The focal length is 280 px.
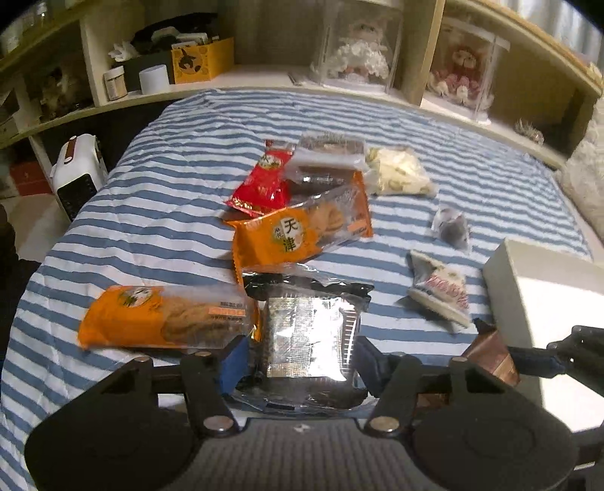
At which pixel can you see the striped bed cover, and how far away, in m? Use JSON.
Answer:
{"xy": [159, 212], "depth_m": 0.242}

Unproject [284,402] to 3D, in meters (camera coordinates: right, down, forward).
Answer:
(-0.008, 0.062, 0.128)

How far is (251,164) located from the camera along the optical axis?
0.291 meters

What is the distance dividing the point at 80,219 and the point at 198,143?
0.172 m

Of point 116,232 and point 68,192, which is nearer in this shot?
point 116,232

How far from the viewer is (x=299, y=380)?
0.130 m

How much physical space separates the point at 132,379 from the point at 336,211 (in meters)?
0.198

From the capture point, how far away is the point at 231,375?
0.344ft

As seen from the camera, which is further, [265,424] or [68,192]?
[68,192]

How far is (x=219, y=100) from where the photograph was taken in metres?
0.398

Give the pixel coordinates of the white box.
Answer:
(544,302)

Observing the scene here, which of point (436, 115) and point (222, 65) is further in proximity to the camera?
point (222, 65)

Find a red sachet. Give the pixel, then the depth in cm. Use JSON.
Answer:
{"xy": [264, 185], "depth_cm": 24.3}

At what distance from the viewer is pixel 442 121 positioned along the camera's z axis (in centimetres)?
43.9

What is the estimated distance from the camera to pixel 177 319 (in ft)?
0.518

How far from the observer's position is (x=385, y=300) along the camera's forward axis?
0.741ft

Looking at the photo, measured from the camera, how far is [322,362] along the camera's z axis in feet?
0.436

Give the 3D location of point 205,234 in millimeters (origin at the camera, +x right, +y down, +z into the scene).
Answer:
(-83, -35, 235)

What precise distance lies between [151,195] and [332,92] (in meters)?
0.385

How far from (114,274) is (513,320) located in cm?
34.7
